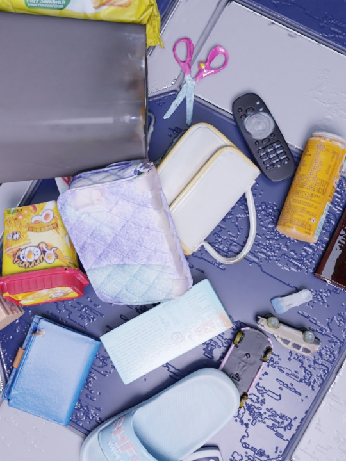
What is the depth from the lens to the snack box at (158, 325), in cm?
81.9
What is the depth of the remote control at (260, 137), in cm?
84.0
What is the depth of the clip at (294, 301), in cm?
82.1
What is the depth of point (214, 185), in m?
0.789
